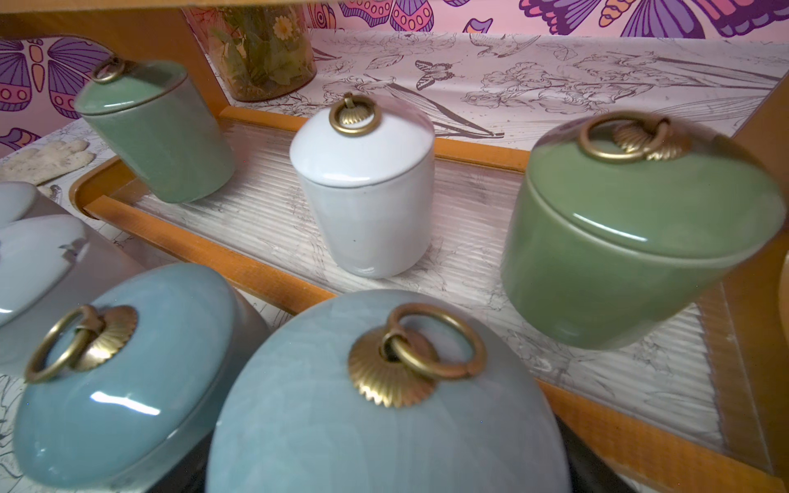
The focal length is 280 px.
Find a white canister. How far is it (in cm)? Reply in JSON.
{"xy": [363, 148], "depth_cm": 12.4}
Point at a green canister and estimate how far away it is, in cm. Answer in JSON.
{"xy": [647, 204], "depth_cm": 8.7}
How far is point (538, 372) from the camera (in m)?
0.151
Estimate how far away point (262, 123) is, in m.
0.340
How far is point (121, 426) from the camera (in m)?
0.084
